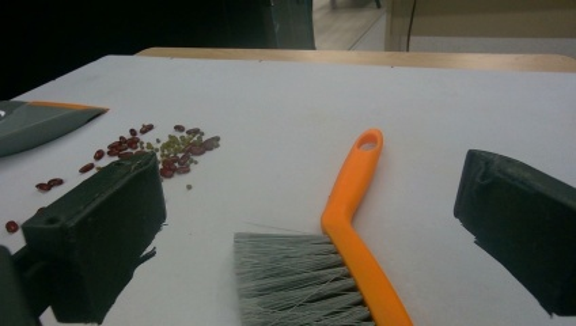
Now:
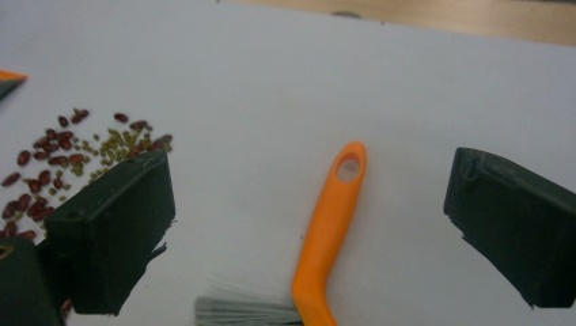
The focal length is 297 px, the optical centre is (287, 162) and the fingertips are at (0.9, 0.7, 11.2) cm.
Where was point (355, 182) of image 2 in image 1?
[374, 148]
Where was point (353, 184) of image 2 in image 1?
[373, 152]
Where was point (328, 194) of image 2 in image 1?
[351, 157]
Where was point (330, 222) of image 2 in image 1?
[354, 174]
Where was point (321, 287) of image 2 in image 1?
[348, 216]
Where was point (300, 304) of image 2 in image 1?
[330, 226]
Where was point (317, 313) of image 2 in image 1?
[345, 231]
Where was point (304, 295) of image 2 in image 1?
[333, 220]
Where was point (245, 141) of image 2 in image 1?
[279, 138]
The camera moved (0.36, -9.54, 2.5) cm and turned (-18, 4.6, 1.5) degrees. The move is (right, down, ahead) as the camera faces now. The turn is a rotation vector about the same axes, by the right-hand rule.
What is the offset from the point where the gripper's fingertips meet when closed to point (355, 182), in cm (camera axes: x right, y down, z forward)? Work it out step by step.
Same point in image 1: (374, 148)
Lens distortion: small
Without the rotation = (374, 148) rotated by (18, -4.6, -1.5) degrees = (352, 49)
Shift in y = 49 - 182 = -133 px
Pixels from centre = 49 - 162 = -113 px
Depth = (focal length × move down - pixels from centre × move ahead) / shift = (297 × (-9.54) - (-113) × 2.5) / (-133) = (-2833.38 - (-282.5)) / (-133) = -2550.88 / (-133) = 19.2 cm
Right of the camera = (x - centre x) × depth / focal length = (355 - 287) × 19.2 / 297 = 4.4 cm
Down from the camera = (y - centre y) × depth / focal length = (182 - 162) × 19.2 / 297 = 1.3 cm
From the fingertips = (right, down, depth) - fingertips = (4.4, 1.3, 19.2) - (0.9, 0.7, 11.2) = (3.5, 0.6, 8.0) cm
Between the fingers? no
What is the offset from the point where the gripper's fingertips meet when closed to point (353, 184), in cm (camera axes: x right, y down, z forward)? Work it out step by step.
Same point in image 1: (373, 152)
Lens distortion: small
Without the rotation = (373, 152) rotated by (18, -4.6, -1.5) degrees = (351, 53)
Shift in y = 53 - 184 = -131 px
Pixels from centre = 53 - 162 = -109 px
Depth = (focal length × move down - pixels from centre × move ahead) / shift = (297 × (-9.54) - (-109) × 2.5) / (-131) = (-2833.38 - (-272.5)) / (-131) = -2560.88 / (-131) = 19.5 cm
Right of the camera = (x - centre x) × depth / focal length = (353 - 287) × 19.5 / 297 = 4.3 cm
Down from the camera = (y - centre y) × depth / focal length = (184 - 162) × 19.5 / 297 = 1.4 cm
From the fingertips = (right, down, depth) - fingertips = (4.3, 1.4, 19.5) - (0.9, 0.7, 11.2) = (3.4, 0.7, 8.3) cm
Between the fingers? no
